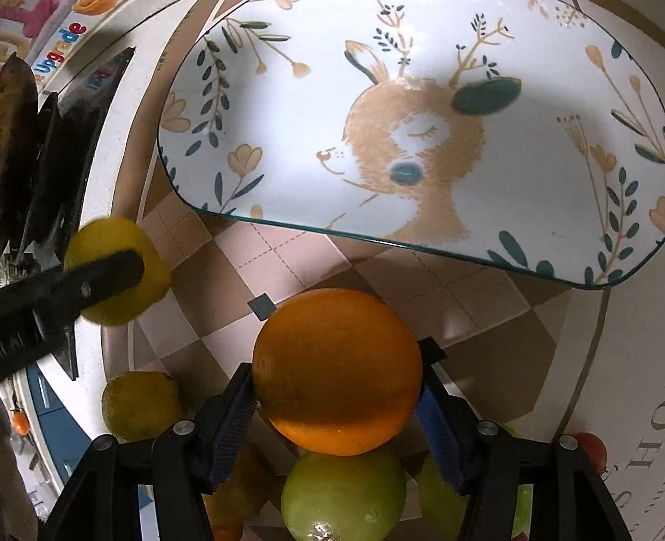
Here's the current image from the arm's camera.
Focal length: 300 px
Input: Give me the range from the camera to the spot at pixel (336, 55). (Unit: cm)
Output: 11.8 cm
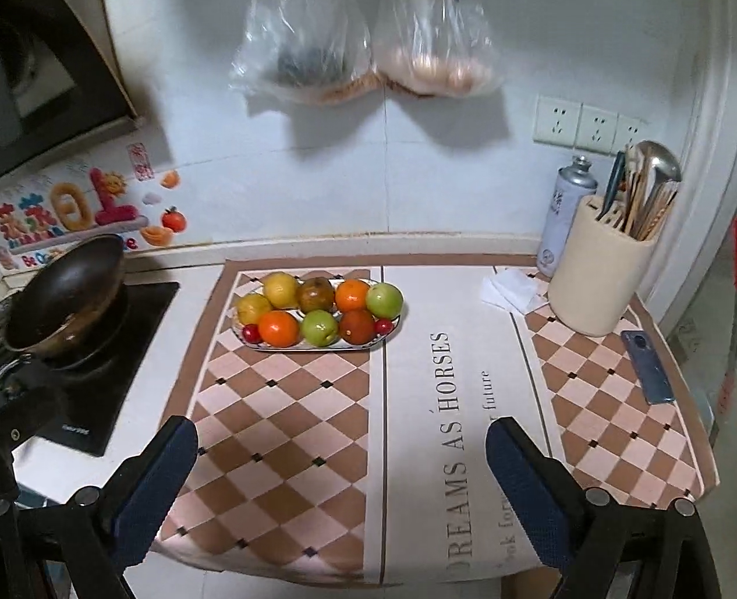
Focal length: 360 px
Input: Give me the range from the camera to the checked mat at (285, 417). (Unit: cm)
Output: 47.2 cm
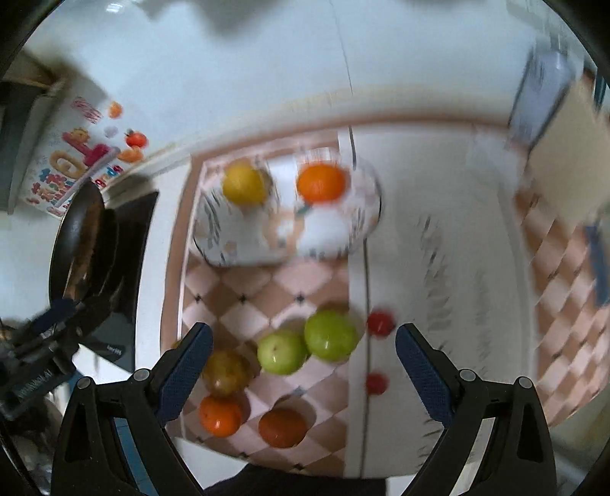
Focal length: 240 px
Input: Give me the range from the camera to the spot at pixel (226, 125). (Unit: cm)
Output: 38.2 cm
